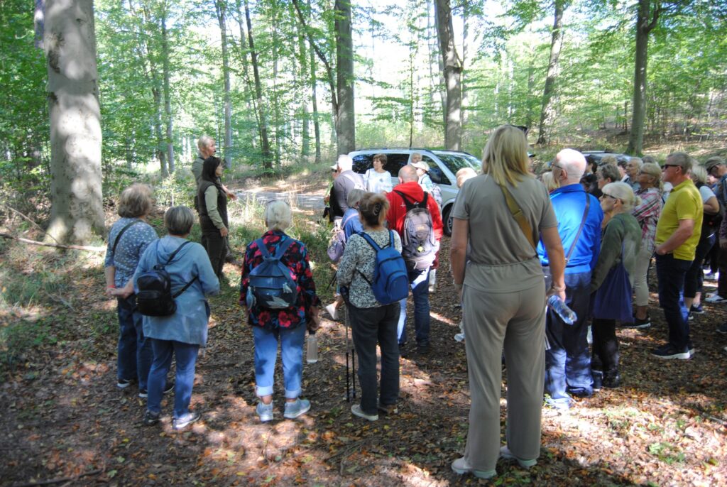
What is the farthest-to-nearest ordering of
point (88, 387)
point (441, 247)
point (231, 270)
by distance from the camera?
point (441, 247)
point (231, 270)
point (88, 387)

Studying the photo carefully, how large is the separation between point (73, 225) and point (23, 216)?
90 cm

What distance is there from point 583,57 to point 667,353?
73.3ft

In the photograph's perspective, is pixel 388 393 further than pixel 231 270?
No

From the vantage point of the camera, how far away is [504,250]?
8.36 feet

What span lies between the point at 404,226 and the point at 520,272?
7.05ft

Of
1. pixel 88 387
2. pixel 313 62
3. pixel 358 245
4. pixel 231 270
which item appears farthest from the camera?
pixel 313 62

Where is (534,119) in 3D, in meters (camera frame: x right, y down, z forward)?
(7.97, -5.76, 21.50)

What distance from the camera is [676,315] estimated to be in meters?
4.36

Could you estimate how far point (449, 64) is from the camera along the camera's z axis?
41.8 feet

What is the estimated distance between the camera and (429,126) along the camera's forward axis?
19000mm

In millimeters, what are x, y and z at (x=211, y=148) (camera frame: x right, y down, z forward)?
(-1954, -1231, 5965)

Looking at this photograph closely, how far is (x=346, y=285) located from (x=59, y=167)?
19.4 feet

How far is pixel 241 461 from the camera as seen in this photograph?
332 centimetres

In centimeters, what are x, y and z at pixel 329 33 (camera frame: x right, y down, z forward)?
(-104, -636, 1402)

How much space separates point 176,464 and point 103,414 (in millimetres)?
1142

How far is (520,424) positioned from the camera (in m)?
2.81

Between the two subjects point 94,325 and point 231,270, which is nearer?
point 94,325

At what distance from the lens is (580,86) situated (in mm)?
20375

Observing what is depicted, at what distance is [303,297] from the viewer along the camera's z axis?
3.57 m

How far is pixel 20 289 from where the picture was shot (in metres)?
5.90

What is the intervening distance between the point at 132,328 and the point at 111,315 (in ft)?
5.90
